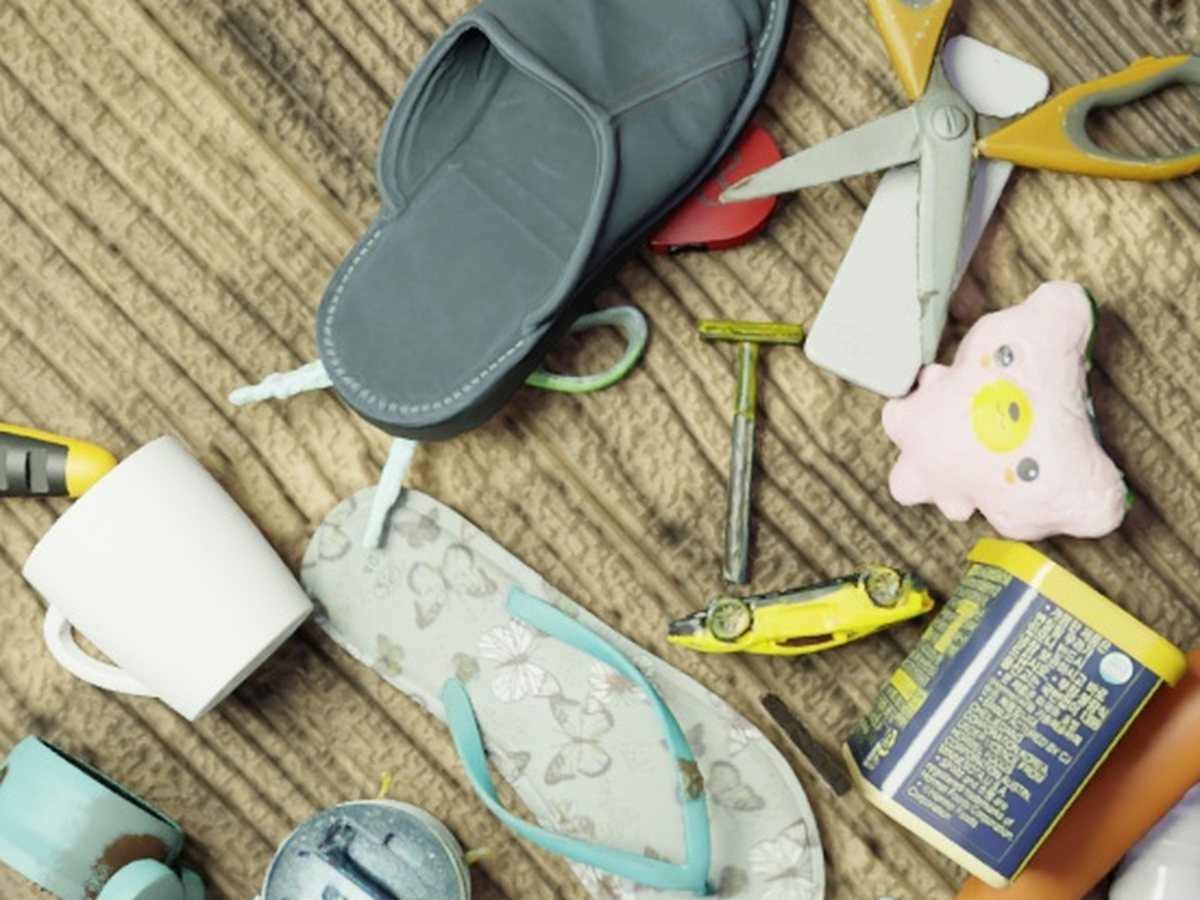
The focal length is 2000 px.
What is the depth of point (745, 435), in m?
0.798
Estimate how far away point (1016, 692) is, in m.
0.721
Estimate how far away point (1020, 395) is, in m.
0.765
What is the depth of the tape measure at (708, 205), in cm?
80.3
